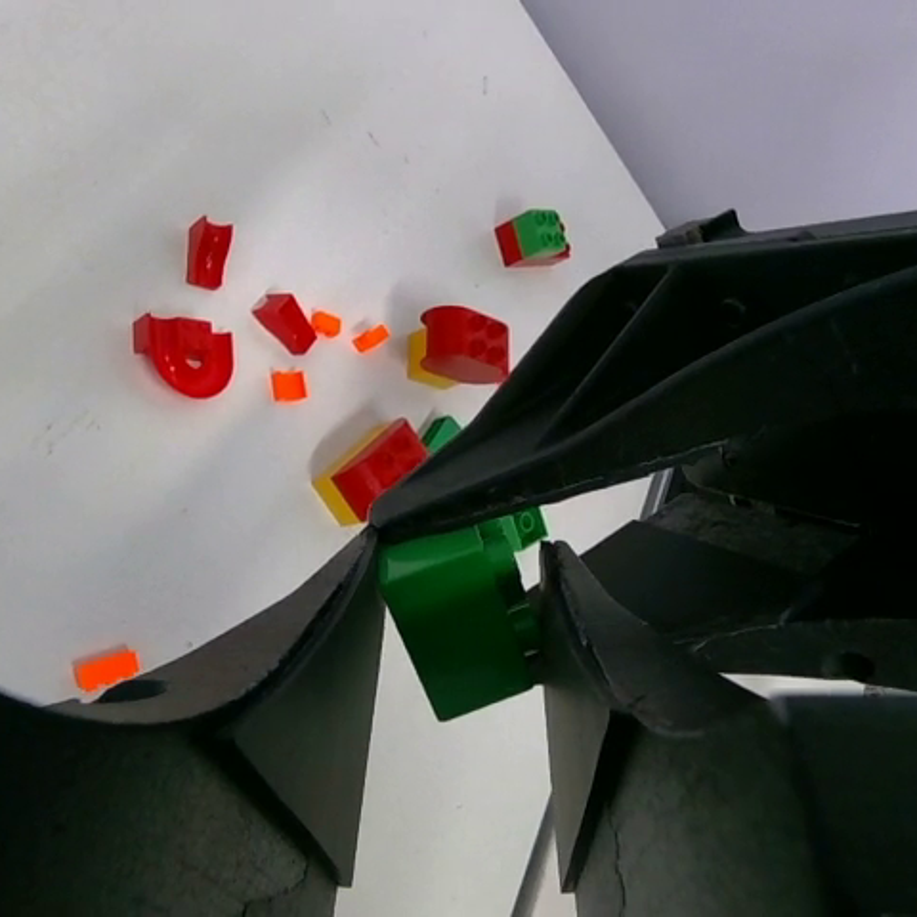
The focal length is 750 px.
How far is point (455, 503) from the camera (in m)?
0.14
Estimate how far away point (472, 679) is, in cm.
14.0
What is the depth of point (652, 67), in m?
0.70
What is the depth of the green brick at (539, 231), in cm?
56.2
